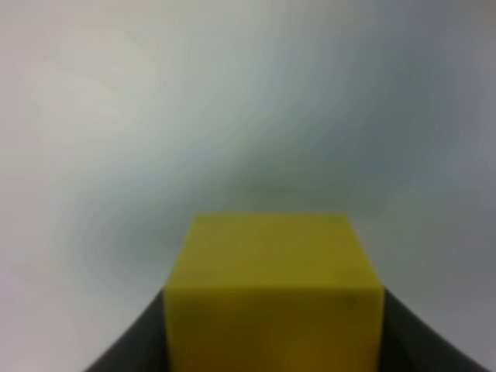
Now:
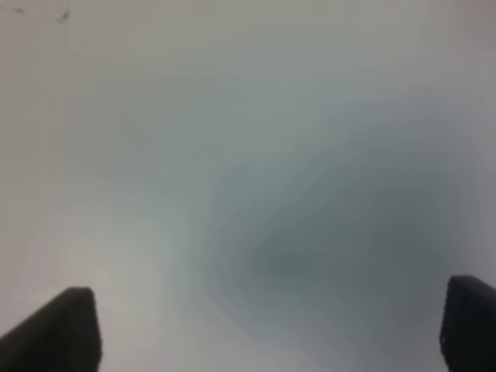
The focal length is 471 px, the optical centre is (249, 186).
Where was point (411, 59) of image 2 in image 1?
out of view
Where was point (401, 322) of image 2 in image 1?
out of view
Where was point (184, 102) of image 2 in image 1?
out of view
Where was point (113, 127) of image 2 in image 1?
out of view
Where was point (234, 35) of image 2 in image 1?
out of view
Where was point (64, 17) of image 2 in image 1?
out of view
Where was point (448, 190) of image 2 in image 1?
out of view
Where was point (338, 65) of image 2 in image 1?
out of view
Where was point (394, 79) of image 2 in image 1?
out of view
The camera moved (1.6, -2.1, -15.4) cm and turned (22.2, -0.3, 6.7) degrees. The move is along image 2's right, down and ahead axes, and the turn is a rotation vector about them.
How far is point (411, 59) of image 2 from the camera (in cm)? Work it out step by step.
Match in image 1: out of view, so can't triangulate
Estimated depth ≈ 31.3 cm
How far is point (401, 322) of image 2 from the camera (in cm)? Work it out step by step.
Match in image 1: out of view, so can't triangulate
Estimated depth ≈ 29.6 cm
